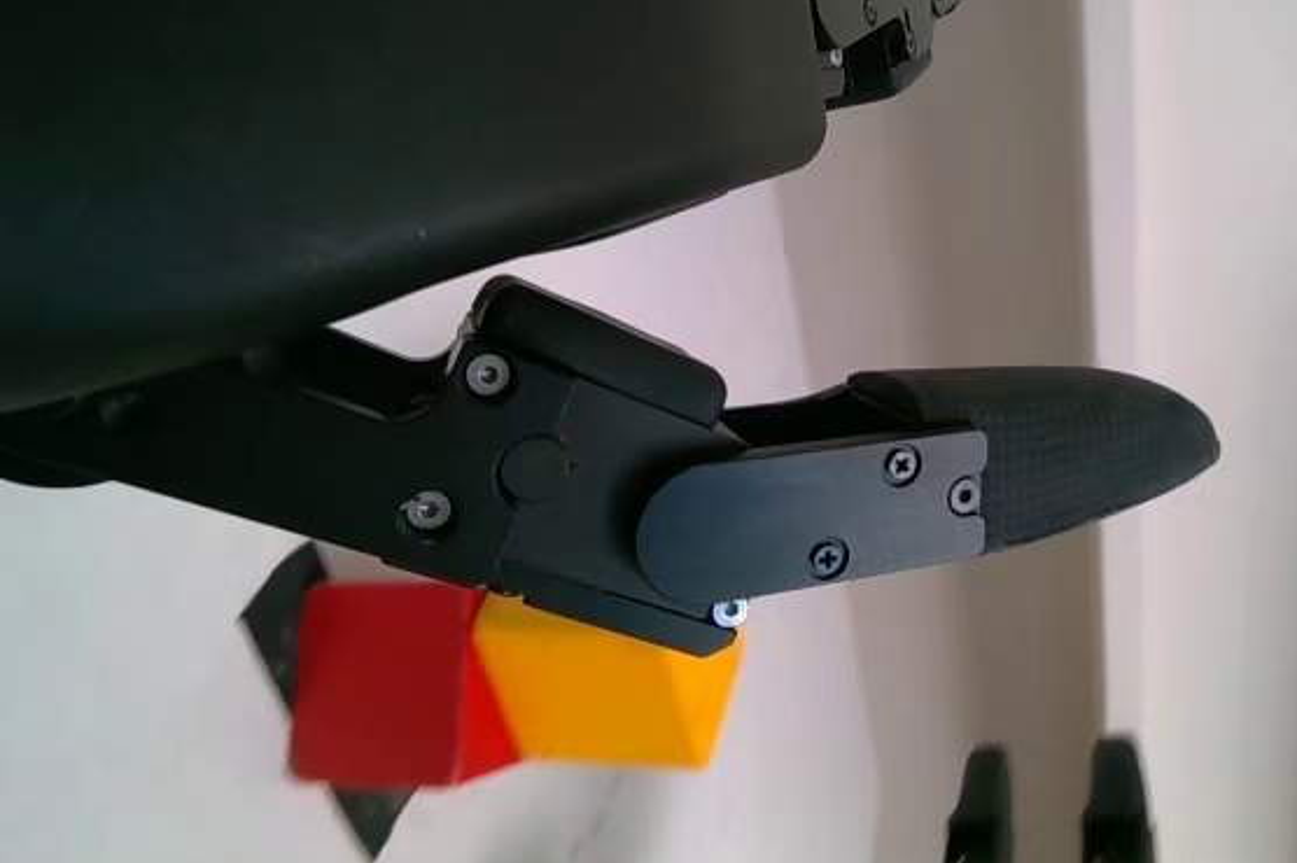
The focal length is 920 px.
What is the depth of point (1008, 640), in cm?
67.9
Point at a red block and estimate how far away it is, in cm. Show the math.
Location: (397, 705)
Opposite edges: (297, 686), (491, 686)
Span in the image = 491 - 297 = 194 px
Actual span ≈ 4.4 cm
Distance from the camera = focal length × actual span / span in the image = 920 × 4.4 / 194 = 20.9 cm
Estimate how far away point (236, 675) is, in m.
0.191
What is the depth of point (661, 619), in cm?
9.0
